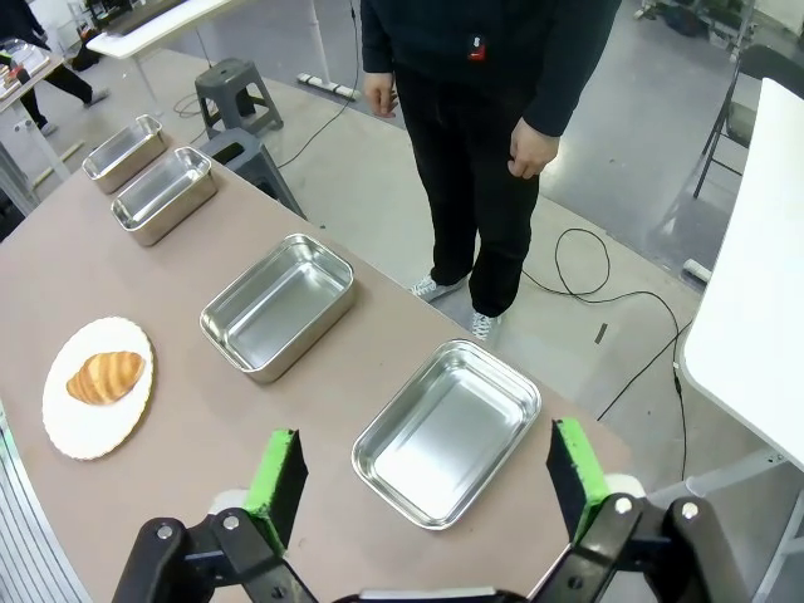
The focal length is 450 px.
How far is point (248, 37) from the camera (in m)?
3.097
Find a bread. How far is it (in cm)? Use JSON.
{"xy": [107, 376], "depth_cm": 51.2}
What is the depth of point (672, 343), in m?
1.456
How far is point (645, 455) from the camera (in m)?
1.267
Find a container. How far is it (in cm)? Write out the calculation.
Position in the image: (269, 317)
Edges: (227, 357), (332, 252)
Apparent size = sqrt((332 - 227)^2 + (357 - 252)^2) = 148 px
Physical size: about 19.1 cm
Distance = focal length * physical size / apparent size = 450 * 19.1 / 148 = 58.1 cm
